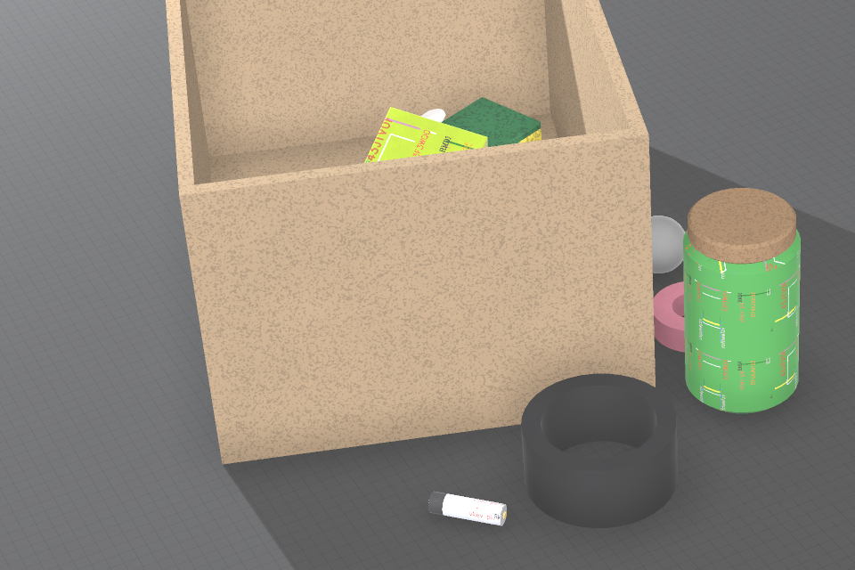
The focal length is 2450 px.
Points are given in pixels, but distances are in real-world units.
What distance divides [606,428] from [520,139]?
0.335 metres

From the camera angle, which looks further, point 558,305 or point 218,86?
point 218,86

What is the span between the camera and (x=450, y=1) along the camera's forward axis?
1.928 m

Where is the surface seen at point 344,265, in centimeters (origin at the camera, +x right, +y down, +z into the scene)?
(-5.4, -1.2, 158.6)

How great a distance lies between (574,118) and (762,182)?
0.166m

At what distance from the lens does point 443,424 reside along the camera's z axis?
1671mm

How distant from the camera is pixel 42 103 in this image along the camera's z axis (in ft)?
6.818

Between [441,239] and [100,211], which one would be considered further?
[100,211]

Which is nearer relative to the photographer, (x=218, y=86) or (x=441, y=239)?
(x=441, y=239)

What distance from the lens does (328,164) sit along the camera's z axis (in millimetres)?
1961

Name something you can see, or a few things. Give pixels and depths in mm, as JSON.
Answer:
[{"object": "battery", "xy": [468, 508], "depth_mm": 1593}]

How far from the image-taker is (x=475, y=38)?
1.950 metres

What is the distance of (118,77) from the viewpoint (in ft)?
6.907

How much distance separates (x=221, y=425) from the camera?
1.648m

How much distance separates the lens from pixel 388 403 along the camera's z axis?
1655mm

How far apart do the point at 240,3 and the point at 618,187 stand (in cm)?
45.4

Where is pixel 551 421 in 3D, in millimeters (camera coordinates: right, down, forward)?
(83, 91, 1628)

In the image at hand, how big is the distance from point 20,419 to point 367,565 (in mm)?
303
